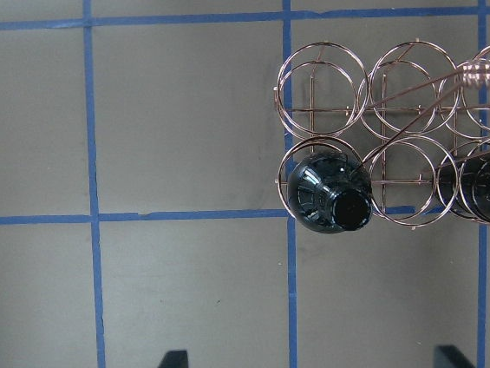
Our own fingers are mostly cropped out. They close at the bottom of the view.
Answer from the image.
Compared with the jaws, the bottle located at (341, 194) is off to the right.
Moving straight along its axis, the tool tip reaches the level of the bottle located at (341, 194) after 3.5 in.
